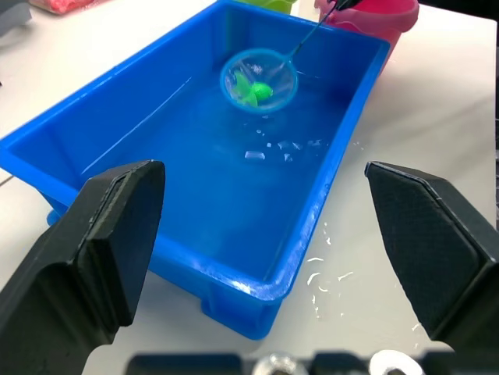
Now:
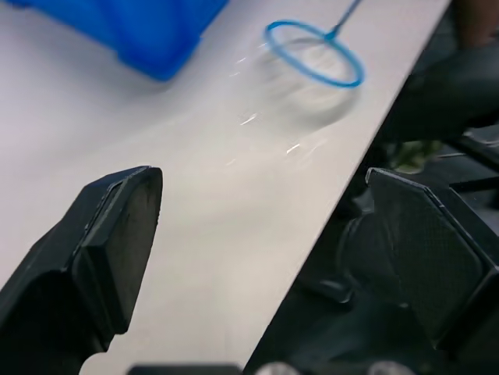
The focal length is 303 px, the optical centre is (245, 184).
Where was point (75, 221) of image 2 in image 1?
on the gripper
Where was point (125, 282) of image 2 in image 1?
on the gripper
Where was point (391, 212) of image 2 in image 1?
on the gripper
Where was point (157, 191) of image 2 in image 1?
on the gripper
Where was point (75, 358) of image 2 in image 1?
on the gripper
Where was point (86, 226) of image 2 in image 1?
on the gripper
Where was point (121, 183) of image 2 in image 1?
on the gripper
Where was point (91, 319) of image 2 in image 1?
on the gripper
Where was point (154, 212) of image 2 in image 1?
on the gripper
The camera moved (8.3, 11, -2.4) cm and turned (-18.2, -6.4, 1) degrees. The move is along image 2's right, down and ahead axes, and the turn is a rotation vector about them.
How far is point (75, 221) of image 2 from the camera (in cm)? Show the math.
Same point in image 1: it moves with the camera, so can't triangulate
Estimated depth ≈ 6.1 cm
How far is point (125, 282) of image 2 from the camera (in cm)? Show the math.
Same point in image 1: it moves with the camera, so can't triangulate
Estimated depth ≈ 6.7 cm
